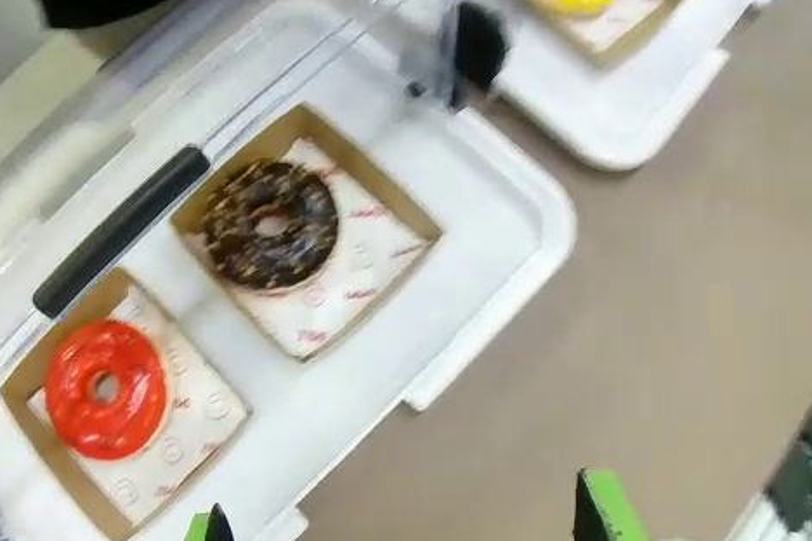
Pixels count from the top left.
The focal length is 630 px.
1. Width across the chocolate donut @ (269, 191), please. Give it in mm. No need to be exact.
89
